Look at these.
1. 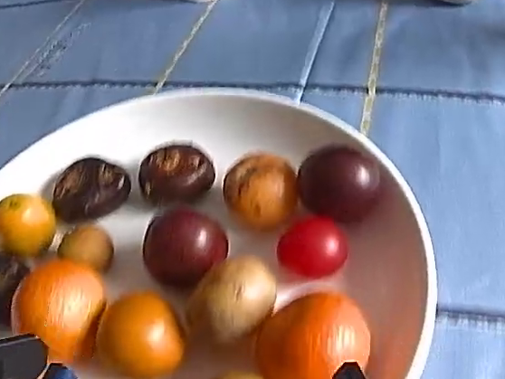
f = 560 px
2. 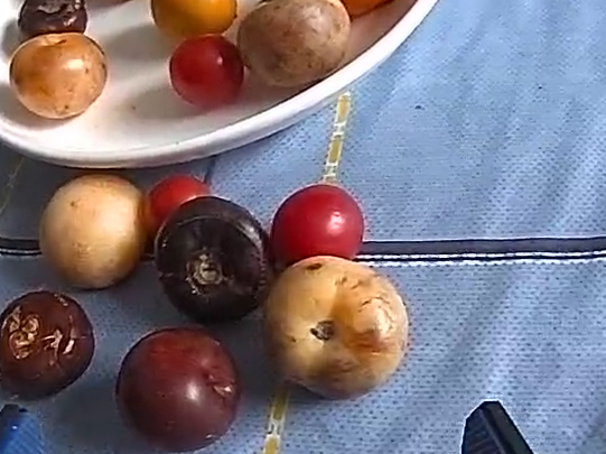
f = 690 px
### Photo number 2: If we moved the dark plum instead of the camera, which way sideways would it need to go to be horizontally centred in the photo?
Right.

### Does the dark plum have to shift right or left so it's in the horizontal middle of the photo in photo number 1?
Left.

